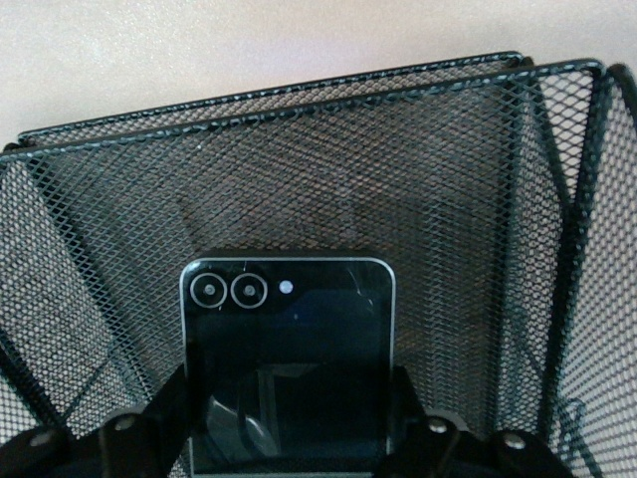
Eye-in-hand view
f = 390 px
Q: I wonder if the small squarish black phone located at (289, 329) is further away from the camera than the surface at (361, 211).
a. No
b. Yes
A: a
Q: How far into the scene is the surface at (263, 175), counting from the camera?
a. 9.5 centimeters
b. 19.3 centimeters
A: b
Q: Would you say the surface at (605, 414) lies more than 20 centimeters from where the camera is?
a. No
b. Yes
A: a
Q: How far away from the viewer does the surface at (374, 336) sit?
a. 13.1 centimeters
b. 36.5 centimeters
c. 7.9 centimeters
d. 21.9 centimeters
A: a
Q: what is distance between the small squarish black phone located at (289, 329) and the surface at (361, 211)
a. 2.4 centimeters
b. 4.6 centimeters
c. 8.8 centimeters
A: c
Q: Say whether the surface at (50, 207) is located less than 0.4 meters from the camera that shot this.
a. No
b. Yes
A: b
